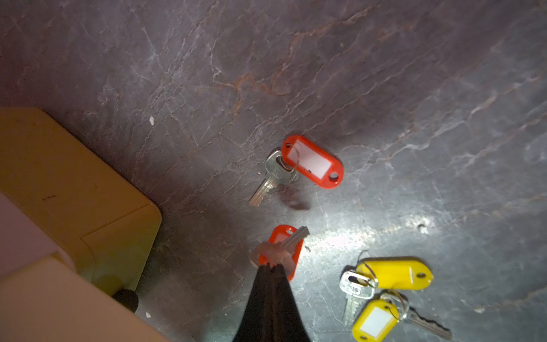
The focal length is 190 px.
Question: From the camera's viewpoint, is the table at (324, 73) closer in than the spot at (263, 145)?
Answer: yes

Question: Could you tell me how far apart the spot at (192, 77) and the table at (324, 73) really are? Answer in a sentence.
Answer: It comes to 0.104 m.

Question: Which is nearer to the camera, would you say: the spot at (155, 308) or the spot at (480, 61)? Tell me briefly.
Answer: The spot at (480, 61), I think.

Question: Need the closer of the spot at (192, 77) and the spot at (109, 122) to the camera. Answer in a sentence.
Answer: I'd say the spot at (192, 77).

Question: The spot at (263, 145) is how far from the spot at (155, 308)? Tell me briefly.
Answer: roughly 0.249 m

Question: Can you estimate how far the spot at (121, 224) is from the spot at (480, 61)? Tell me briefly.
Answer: Straight line: 0.269 m.

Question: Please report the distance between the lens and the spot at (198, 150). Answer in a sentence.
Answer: The camera is 0.170 m from the spot at (198, 150).

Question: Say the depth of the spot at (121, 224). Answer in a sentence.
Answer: It's about 0.166 m away.

